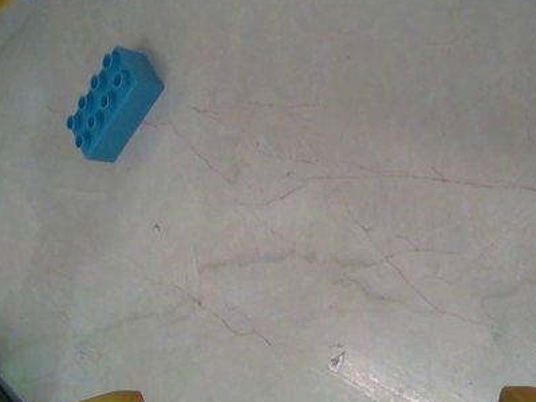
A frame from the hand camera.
Give an estimate of the overall length of the blue brick at (125, 90). A rough figure will do.
7 centimetres

Set the gripper width for the blue brick at (125, 90): how wide is it? A rough figure will do.
3 centimetres

distance from camera to the blue brick at (125, 90)? A rough figure will do.
29 centimetres

